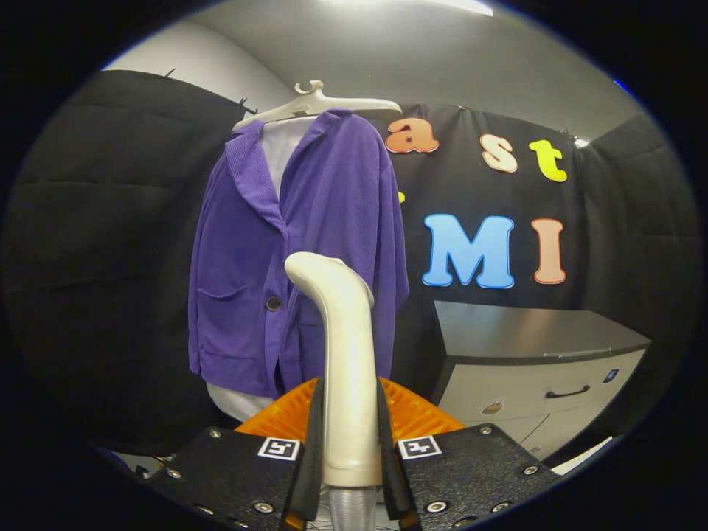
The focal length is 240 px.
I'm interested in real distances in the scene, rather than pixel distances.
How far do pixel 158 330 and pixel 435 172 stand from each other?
1.300 m

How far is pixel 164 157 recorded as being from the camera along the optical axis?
0.648 meters

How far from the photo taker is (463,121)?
864 millimetres

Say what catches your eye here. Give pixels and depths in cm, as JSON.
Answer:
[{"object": "grey-topped cabinet", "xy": [537, 362], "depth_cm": 24.9}]

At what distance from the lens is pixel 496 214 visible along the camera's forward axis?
0.797 metres

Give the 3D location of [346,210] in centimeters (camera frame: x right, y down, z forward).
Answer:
(-1.0, -9.2, 34.3)

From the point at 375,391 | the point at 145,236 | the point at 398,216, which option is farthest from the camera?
the point at 145,236

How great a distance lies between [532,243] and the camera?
74.7cm

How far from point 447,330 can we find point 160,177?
1080 mm

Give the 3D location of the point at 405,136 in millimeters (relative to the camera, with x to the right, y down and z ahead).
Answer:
(232, -660, 912)

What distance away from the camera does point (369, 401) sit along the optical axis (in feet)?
0.338

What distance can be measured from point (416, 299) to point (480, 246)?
0.329 metres

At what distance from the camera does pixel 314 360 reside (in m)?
0.326

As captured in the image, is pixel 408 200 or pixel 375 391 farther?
pixel 408 200

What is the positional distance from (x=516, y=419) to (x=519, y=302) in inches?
24.15

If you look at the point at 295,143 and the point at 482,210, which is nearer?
the point at 295,143

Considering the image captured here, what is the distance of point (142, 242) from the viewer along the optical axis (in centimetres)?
61.9

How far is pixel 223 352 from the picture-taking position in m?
0.356
